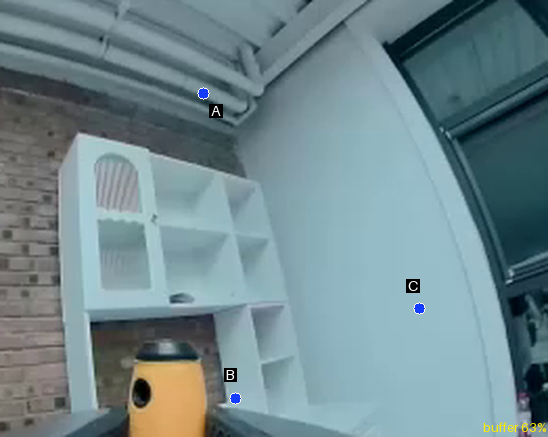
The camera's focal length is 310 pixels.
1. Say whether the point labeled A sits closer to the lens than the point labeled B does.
Nope.
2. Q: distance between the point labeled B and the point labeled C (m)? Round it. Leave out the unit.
0.9
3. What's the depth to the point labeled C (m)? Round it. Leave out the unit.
1.5
